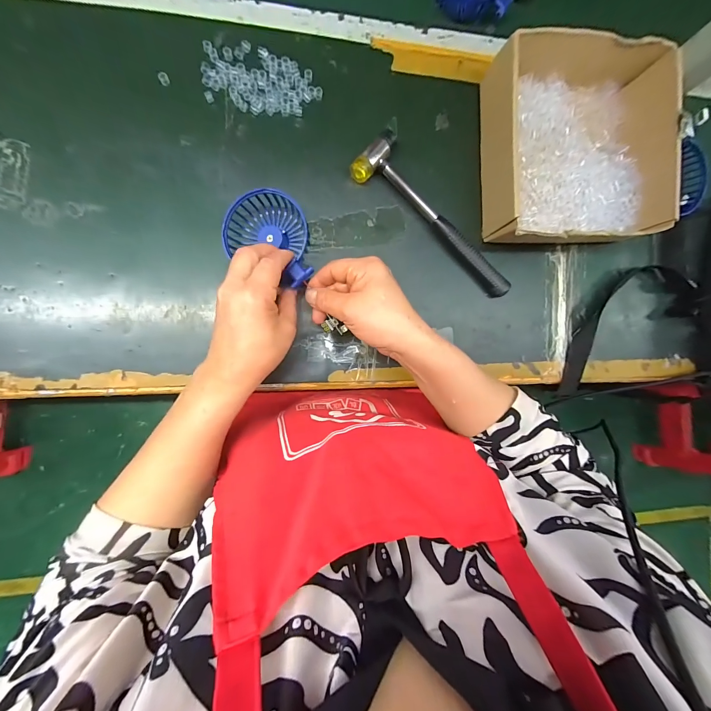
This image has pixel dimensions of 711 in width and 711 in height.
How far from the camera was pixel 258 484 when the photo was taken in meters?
0.258

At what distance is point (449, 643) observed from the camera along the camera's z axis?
166 mm

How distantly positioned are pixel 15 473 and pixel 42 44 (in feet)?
3.550

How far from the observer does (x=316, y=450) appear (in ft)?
0.890

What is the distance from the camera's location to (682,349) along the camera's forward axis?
0.440 metres

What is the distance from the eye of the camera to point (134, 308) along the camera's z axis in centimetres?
33.3

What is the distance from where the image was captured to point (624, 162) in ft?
1.228

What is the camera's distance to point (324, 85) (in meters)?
0.344

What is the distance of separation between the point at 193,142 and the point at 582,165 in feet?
1.482

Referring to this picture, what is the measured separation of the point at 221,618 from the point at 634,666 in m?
0.212

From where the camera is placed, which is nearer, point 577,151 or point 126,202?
point 126,202

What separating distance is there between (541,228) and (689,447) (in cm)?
120.1

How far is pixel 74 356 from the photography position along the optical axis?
324 millimetres

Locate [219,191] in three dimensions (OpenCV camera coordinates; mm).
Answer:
(-149, -179, 336)

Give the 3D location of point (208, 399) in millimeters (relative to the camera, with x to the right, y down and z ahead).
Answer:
(-131, 39, 273)

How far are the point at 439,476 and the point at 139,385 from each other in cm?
32.6

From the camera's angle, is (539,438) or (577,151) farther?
(577,151)

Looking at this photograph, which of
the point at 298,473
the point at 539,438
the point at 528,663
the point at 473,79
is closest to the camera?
the point at 528,663

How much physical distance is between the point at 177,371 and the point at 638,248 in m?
0.605

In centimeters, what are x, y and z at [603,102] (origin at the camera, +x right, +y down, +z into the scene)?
(30.8, -31.4, 38.0)

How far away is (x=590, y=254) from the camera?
404 millimetres

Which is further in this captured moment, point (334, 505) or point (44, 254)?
point (44, 254)

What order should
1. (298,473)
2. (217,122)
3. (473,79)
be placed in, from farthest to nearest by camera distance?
(473,79) → (217,122) → (298,473)
